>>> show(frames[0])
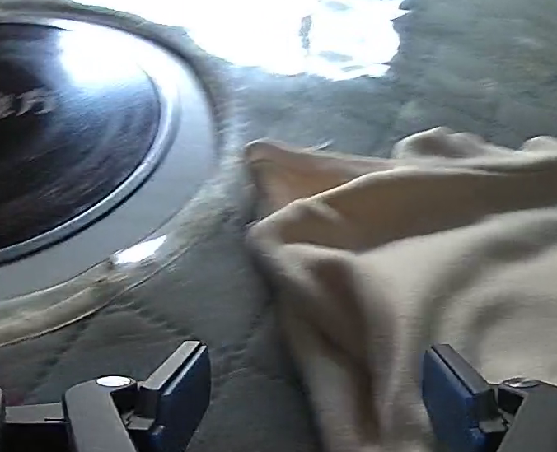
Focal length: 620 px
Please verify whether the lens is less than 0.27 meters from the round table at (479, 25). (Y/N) N.
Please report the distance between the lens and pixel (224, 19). 0.402 meters.
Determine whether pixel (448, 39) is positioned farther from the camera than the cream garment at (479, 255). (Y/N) Y.
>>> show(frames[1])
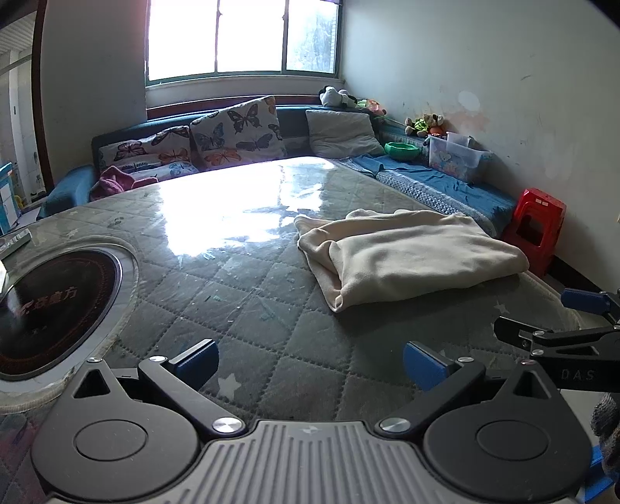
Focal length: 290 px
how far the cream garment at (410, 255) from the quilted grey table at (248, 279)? 0.172 meters.
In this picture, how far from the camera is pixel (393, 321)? 0.249 meters.
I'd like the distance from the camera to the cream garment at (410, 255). 0.295 meters.
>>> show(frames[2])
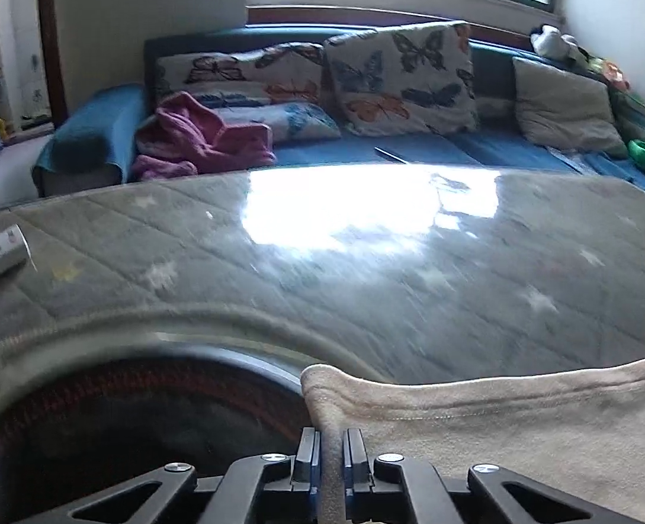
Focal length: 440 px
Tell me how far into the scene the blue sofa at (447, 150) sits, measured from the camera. 1.473 meters.
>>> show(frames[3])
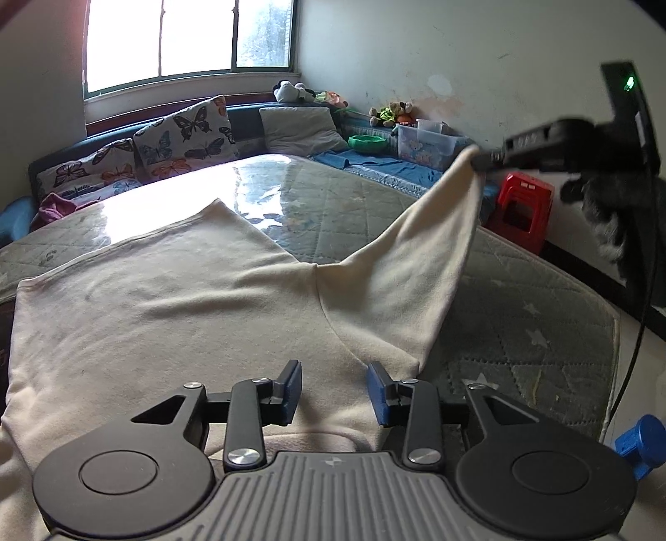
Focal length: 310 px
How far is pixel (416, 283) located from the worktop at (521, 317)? 0.103 meters.
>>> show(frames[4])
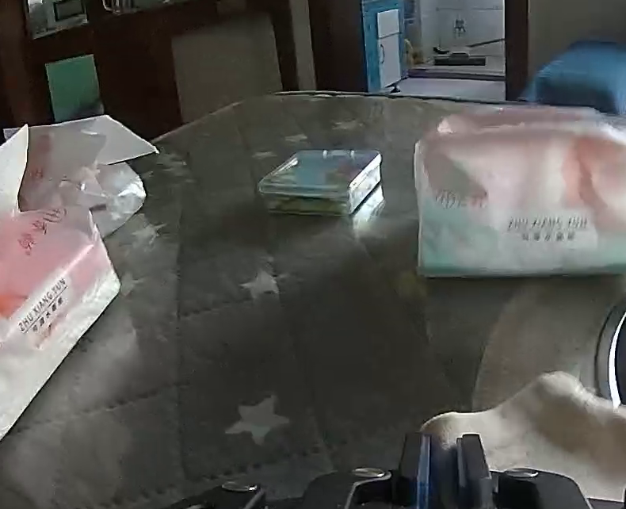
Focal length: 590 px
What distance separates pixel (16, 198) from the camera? 0.265 meters.
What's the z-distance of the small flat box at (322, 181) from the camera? 0.359 meters.
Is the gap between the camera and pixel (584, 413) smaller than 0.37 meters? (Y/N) Y.
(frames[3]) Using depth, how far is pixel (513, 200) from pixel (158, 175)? 1.973 meters.
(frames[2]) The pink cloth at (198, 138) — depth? 1.157 meters.
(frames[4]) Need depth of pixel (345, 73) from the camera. 2.361 meters.
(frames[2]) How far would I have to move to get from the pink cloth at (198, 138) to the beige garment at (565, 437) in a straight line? 1.171 meters.
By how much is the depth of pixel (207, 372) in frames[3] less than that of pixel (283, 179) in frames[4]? 0.201 meters.
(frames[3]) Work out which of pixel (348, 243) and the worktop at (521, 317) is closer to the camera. The worktop at (521, 317).
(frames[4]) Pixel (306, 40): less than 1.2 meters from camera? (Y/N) N.
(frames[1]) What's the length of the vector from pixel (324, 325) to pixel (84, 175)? 1.602 meters.
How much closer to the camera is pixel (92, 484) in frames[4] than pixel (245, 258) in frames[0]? 0.042 meters.
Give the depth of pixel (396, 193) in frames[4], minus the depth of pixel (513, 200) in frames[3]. -1.100 meters.
